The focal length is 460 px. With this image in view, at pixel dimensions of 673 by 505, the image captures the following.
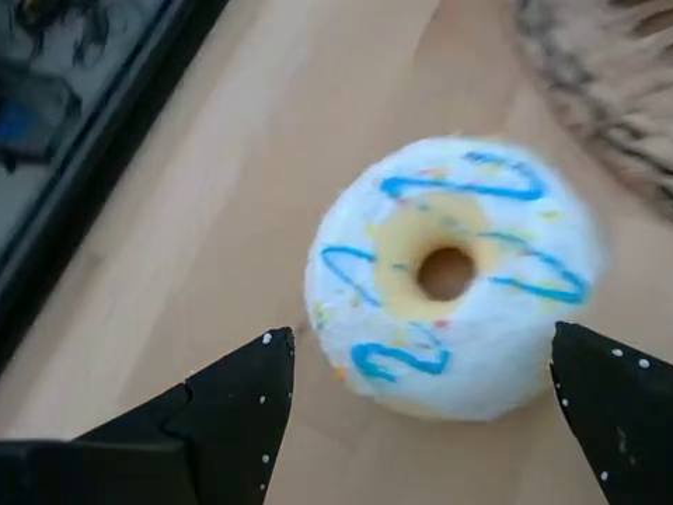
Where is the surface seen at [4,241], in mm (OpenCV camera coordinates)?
(-144, -5, 211)

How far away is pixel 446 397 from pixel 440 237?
43 mm

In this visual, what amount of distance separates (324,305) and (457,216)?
45 millimetres

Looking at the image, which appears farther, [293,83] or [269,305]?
[293,83]

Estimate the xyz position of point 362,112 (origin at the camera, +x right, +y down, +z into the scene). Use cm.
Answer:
(1.1, -5.5, 18.0)

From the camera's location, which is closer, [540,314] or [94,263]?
[540,314]

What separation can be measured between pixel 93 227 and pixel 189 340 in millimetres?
84

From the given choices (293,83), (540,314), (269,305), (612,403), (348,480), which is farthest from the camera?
(293,83)

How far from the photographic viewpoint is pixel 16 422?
19.8 cm

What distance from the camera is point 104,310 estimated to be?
200 mm

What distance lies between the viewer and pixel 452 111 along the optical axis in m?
0.164

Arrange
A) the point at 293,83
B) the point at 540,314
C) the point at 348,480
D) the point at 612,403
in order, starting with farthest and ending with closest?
1. the point at 293,83
2. the point at 348,480
3. the point at 540,314
4. the point at 612,403

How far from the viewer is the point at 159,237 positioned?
0.201m

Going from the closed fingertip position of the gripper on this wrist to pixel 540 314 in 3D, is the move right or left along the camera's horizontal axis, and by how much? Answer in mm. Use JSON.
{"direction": "right", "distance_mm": 31}

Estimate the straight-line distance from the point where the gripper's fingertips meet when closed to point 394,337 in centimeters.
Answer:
1.1

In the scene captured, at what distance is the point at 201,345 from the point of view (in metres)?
0.174

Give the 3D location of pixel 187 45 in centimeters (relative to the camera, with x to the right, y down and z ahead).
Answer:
(-7.4, -10.3, 23.4)

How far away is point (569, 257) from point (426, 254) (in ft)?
0.130

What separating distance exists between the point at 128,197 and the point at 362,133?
115mm

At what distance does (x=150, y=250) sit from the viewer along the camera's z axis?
7.89 inches

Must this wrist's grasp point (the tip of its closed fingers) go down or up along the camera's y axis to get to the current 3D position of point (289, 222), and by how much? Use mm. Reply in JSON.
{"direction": "up", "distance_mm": 32}

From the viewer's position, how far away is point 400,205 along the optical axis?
0.129m

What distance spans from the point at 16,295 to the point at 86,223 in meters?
0.041

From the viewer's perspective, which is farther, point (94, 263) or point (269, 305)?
point (94, 263)

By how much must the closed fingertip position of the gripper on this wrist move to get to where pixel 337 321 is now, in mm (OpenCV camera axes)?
(-20, -1, 19)

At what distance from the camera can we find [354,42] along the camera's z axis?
0.197 metres

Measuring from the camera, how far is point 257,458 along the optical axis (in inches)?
3.24
